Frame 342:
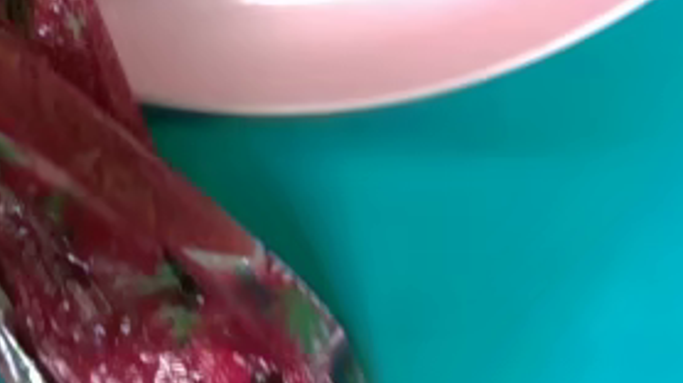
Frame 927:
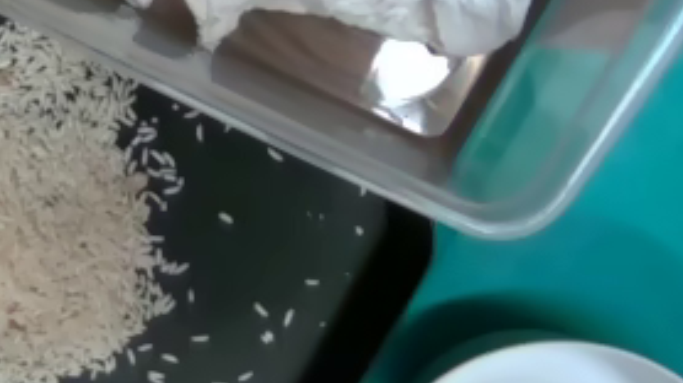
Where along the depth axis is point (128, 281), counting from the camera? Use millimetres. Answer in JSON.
{"estimate_mm": 308}

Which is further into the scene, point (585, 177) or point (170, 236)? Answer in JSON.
{"estimate": "point (170, 236)"}

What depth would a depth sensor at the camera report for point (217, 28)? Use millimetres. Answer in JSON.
{"estimate_mm": 263}

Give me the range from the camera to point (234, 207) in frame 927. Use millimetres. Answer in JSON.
{"estimate_mm": 305}

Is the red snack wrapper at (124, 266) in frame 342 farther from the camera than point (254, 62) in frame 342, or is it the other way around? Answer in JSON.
{"estimate": "point (254, 62) in frame 342"}

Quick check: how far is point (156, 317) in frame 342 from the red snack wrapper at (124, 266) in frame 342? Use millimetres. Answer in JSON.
{"estimate_mm": 9}

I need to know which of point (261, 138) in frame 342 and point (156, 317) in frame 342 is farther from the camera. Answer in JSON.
{"estimate": "point (261, 138) in frame 342"}

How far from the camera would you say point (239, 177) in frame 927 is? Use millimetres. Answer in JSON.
{"estimate_mm": 303}

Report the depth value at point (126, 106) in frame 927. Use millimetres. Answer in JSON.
{"estimate_mm": 296}

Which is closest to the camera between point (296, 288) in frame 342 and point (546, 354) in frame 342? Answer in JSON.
{"estimate": "point (296, 288) in frame 342"}

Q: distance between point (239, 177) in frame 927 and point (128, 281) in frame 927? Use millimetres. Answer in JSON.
{"estimate_mm": 61}

